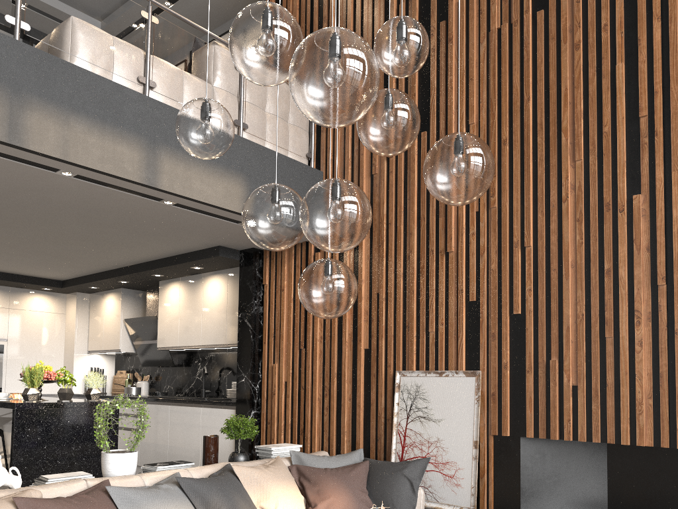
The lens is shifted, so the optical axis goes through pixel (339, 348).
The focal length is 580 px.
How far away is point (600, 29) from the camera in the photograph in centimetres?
374

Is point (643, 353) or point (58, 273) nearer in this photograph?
point (643, 353)

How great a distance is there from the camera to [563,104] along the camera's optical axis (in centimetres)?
384

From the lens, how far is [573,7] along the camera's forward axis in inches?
152

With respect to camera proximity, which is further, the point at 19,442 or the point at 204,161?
the point at 19,442

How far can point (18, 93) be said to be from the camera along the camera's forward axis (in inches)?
128

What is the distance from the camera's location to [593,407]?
363 centimetres

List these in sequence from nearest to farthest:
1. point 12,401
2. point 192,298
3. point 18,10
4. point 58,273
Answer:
point 18,10 < point 12,401 < point 192,298 < point 58,273

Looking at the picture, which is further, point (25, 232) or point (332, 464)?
point (25, 232)

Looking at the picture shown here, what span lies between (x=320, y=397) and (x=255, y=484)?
1608 mm

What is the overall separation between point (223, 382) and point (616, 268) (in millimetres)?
4499

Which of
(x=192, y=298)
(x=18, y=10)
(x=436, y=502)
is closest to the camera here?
(x=18, y=10)

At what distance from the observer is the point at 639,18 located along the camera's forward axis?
357 centimetres

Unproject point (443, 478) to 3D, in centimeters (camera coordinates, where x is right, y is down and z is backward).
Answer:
(76, 94, -418)

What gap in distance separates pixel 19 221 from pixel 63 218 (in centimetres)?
44

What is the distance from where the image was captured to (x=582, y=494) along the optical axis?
13.0ft

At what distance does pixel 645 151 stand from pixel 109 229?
414cm

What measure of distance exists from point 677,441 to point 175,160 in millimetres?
3647

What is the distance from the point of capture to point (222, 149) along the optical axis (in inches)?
73.0

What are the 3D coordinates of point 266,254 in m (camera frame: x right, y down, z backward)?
(-0.70, -0.91, -5.63)

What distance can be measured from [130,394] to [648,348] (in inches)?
224

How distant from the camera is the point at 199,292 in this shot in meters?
6.46

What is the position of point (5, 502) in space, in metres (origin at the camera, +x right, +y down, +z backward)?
(-1.50, 0.69, -2.61)
